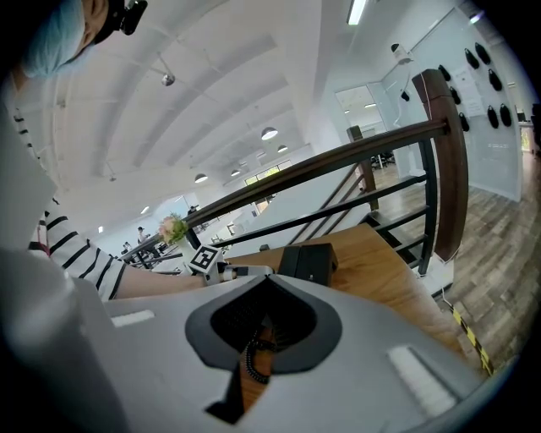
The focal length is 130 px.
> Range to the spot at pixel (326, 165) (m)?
0.448 m or so.
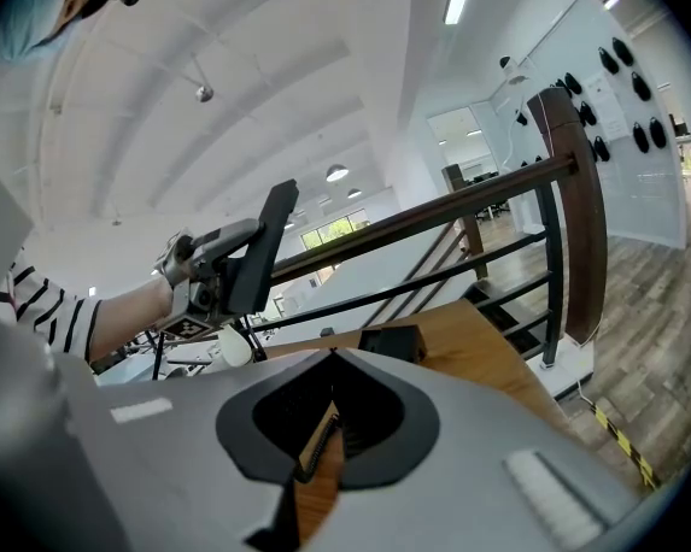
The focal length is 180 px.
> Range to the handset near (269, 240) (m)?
0.200 m or so.
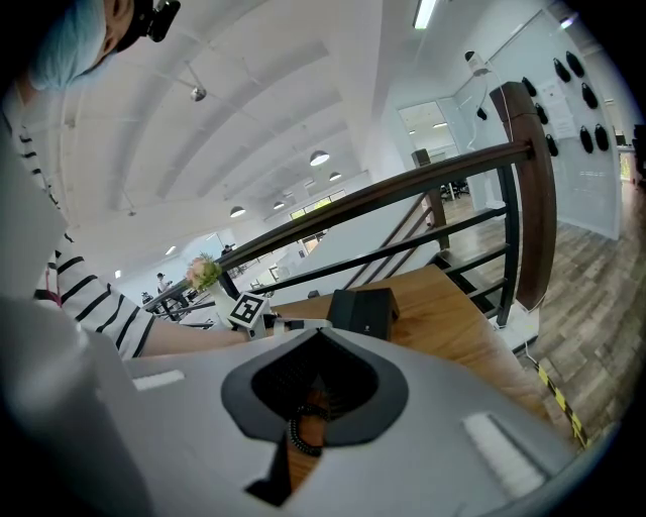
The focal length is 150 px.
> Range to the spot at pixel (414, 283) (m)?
0.427 m or so.
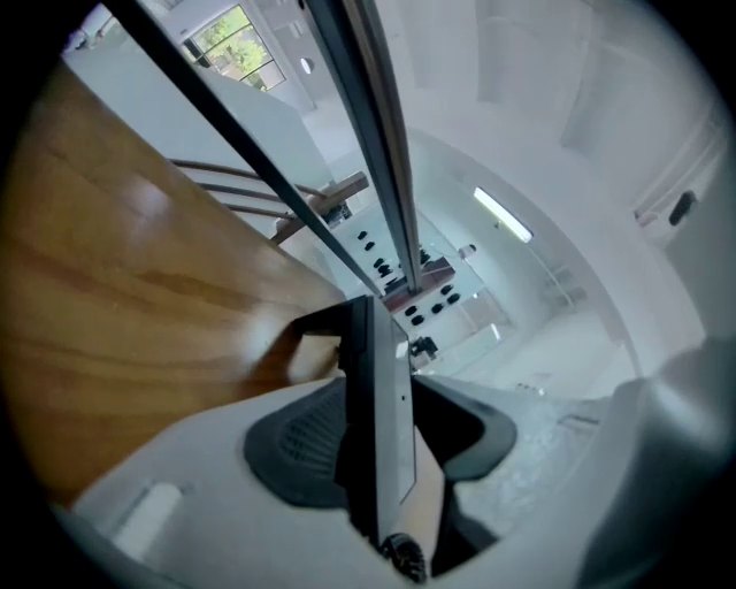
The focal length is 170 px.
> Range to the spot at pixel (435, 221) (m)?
3.396 m or so.
